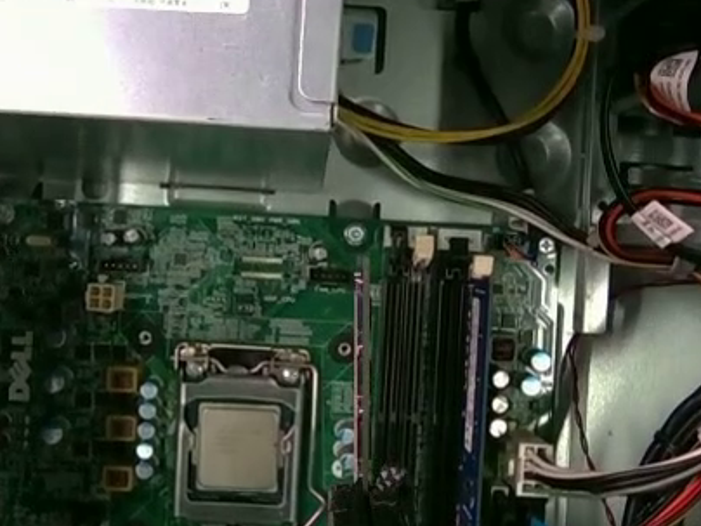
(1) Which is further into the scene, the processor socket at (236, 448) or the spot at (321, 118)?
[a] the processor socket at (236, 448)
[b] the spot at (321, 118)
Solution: a
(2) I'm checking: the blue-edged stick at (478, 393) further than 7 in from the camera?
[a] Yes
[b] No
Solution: a
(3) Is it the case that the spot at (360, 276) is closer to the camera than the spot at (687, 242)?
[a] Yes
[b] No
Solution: b
